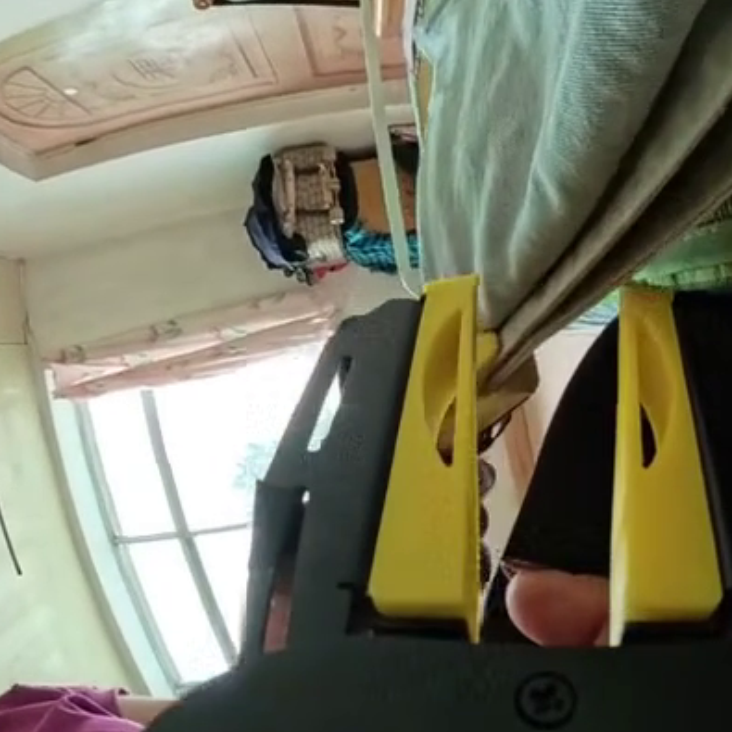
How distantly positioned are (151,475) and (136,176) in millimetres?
2780

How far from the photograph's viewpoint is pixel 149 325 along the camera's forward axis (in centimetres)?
439.2

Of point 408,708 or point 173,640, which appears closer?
point 408,708

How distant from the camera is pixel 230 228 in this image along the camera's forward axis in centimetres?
421.3

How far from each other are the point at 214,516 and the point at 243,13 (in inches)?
165.03

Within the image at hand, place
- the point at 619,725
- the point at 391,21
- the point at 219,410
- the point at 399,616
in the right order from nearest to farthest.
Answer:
the point at 619,725 < the point at 399,616 < the point at 391,21 < the point at 219,410

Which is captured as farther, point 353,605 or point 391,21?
point 391,21

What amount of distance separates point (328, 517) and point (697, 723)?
55mm

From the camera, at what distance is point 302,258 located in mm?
3328

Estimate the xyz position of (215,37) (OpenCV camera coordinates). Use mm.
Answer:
(-773, -1399, 2107)

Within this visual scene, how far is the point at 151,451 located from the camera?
4917mm

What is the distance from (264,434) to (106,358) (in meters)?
1.497

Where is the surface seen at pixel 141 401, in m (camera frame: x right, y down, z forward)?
(-2.086, 0.343, 4.826)

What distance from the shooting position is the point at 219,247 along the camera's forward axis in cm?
423.9

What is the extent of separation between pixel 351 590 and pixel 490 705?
2.6 cm

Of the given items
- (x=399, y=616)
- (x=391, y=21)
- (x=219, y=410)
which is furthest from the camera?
(x=219, y=410)

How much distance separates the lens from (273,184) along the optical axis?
3187 mm

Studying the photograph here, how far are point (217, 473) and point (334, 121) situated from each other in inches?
127.82

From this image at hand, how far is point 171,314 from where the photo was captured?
436.1 cm

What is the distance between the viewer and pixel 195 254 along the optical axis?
4268 millimetres

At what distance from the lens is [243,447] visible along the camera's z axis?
477.2 centimetres

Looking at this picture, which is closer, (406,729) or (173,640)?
(406,729)

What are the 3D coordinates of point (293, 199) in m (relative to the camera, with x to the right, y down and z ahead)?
(-0.475, -0.985, 3.161)
